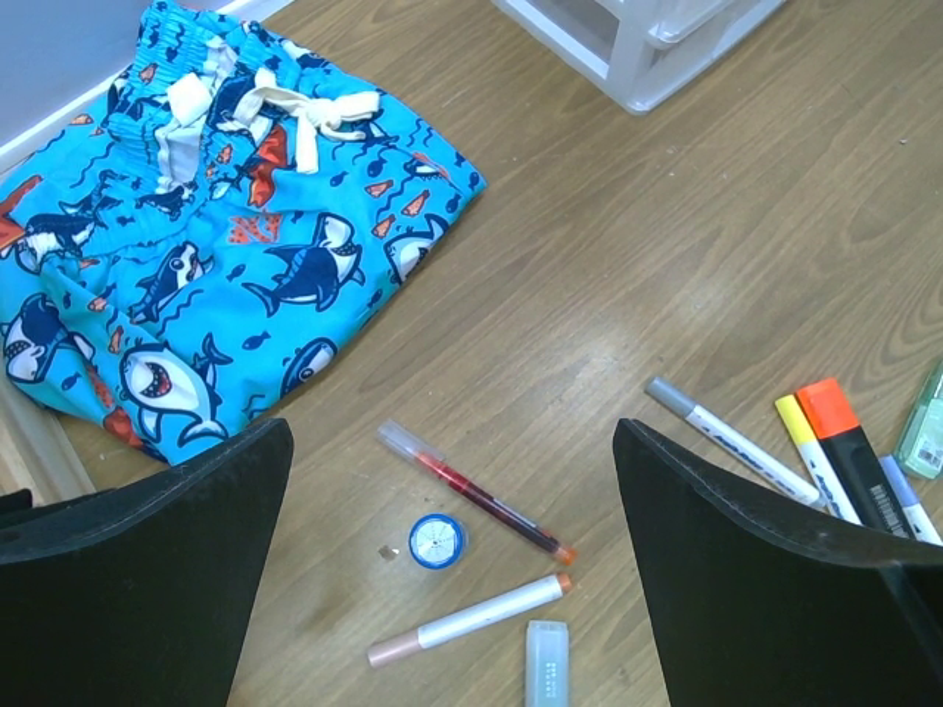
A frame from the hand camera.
(1) Should the end effector go left or right so it's aligned with the white marker at (x=659, y=389)?
Solution: right
(2) How far to the side of the end effector does the red pen at (x=404, y=442) lie? I need it in cm. Leave out the unit. Use signs: + is left.
Solution: +3.8
(3) The white pen at (x=915, y=507) — left of the gripper or not? Answer yes or no.
Solution: No
(4) What's the distance from my viewpoint to the green highlighter at (x=918, y=452)? I need it in cm. Leave out the unit.
Solution: 34.1
